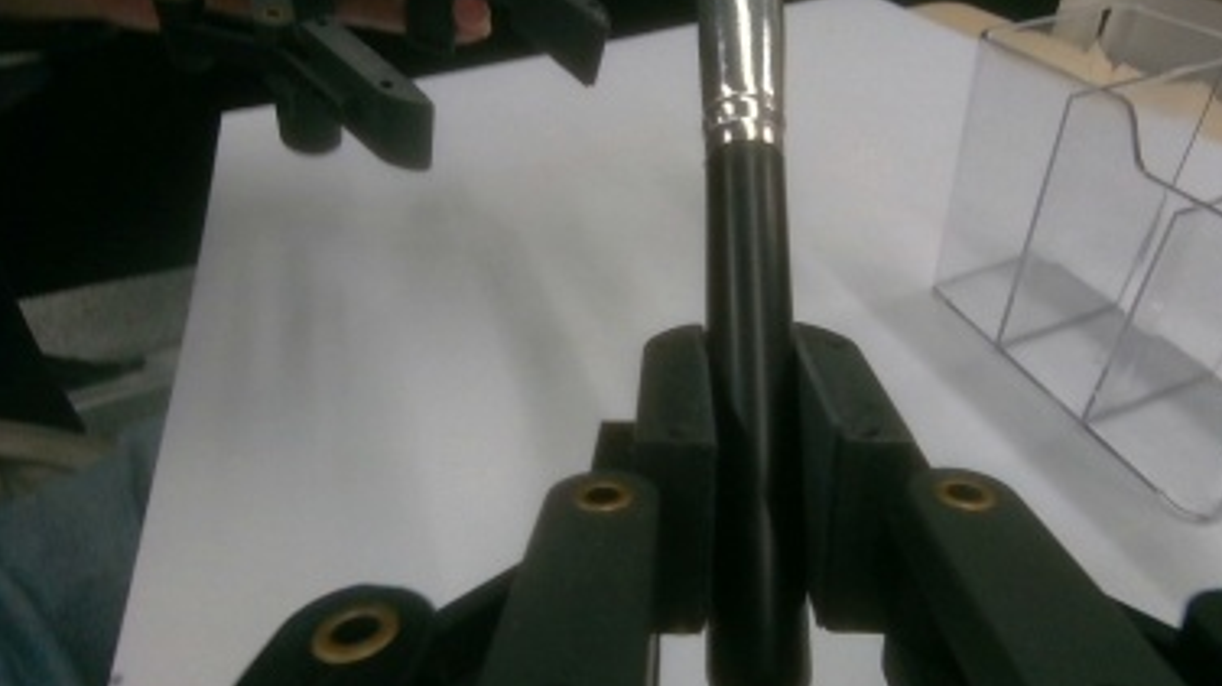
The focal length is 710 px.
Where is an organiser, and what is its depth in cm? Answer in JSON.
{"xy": [1155, 264], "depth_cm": 18.5}
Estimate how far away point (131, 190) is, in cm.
116.5
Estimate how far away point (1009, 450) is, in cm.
22.6
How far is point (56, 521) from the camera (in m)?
0.294
